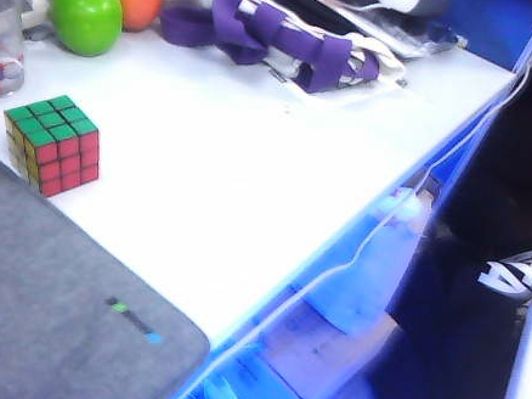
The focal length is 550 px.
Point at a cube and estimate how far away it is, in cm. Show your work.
Location: (51, 134)
Endpoints: (9, 157), (98, 135)
Size in the image = √((98 - 9)² + (157 - 135)²) = 92 px
Real size ≈ 8.2 cm
Distance = focal length × real size / size in the image = 550 × 8.2 / 92 = 49.0 cm
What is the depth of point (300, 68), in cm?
66.7
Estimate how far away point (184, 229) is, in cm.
47.5
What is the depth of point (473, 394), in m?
1.057
